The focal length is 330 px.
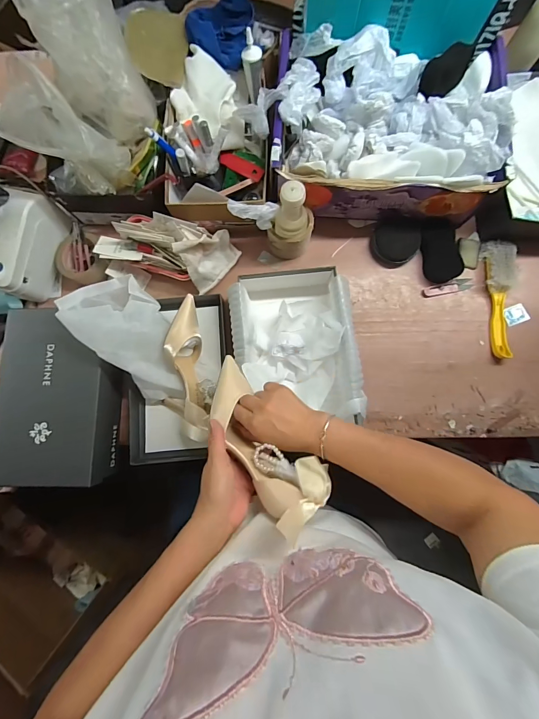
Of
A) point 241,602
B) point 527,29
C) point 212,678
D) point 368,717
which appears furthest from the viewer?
point 527,29

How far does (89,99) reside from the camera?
1.706 ft

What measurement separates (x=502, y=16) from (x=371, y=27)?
21.5cm

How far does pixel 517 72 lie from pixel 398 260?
1.403 ft

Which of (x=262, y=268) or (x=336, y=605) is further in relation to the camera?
(x=262, y=268)

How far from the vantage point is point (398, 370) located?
651 mm

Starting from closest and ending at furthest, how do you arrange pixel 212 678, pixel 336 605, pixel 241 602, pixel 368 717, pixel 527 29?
pixel 368 717 < pixel 212 678 < pixel 336 605 < pixel 241 602 < pixel 527 29

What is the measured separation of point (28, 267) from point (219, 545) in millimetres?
583

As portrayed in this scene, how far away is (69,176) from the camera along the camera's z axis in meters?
0.592

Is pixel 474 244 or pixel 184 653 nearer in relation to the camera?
pixel 184 653

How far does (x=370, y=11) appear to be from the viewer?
51.5 centimetres

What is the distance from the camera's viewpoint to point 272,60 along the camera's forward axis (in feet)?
2.009

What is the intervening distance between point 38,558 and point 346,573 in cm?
132.7

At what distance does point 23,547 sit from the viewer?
1159mm

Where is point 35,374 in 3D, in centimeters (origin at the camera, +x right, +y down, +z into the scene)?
(-39.8, 2.0, 57.0)

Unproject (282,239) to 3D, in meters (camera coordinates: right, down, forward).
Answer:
(0.024, -0.229, 0.606)

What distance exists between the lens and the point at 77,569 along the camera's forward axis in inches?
46.64

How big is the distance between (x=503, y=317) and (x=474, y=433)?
0.227m

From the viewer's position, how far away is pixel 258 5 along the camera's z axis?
1.837ft

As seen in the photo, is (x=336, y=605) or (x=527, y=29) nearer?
(x=336, y=605)

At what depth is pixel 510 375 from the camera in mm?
643

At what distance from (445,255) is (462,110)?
0.796 feet

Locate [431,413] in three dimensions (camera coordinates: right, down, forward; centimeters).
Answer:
(30.4, 9.4, 64.3)
